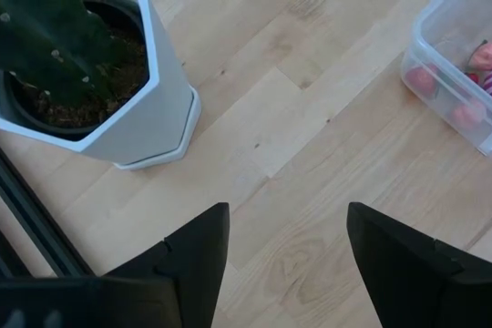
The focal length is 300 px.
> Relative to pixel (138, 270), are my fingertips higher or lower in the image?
higher
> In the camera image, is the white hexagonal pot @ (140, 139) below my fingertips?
no
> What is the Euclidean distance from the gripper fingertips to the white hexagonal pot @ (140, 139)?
19.2 cm
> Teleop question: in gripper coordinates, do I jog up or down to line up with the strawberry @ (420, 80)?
up
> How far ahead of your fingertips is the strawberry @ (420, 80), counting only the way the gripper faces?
21.2 cm
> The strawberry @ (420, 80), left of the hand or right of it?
right
